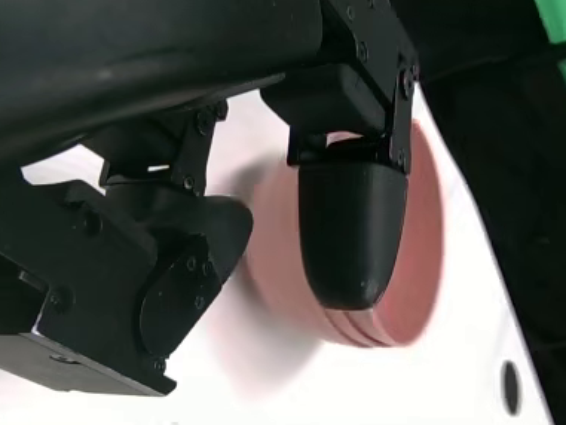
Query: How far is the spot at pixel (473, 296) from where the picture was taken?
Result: The depth is 58.4 cm.
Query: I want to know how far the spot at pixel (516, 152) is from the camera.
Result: I'd say 86.9 cm.
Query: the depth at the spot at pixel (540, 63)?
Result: Around 79.7 cm.
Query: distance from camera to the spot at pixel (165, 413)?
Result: The depth is 26.2 cm.
